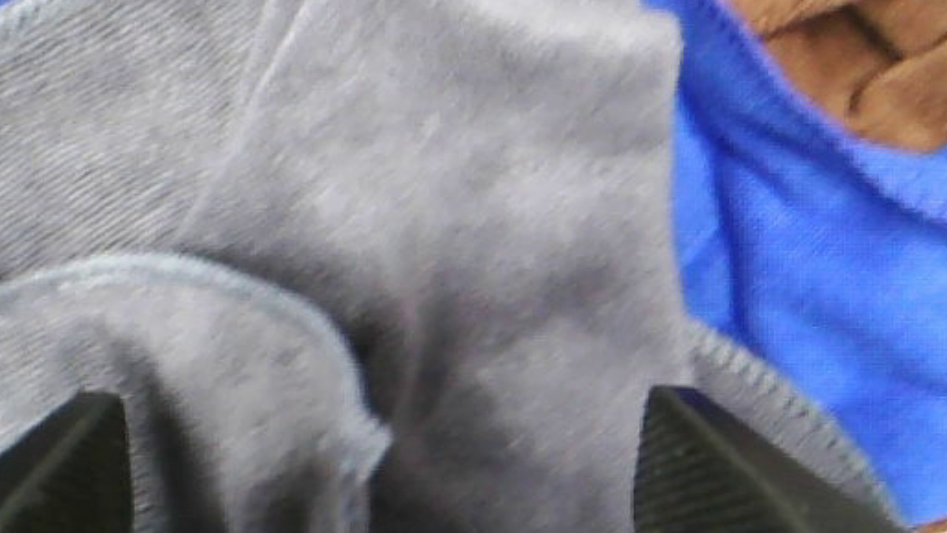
the blue cloth located at [824, 246] left-right offset relative to the gripper: 4.0 inches right
the blue cloth located at [824, 246] approach depth from the gripper tips: 3.4 inches
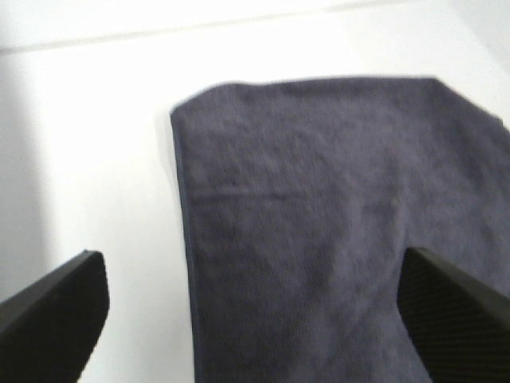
the dark charcoal-purple towel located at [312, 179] left-right offset relative to the gripper: 2.1 inches right
the dark charcoal-purple towel approach depth from the gripper tips: 8.2 inches
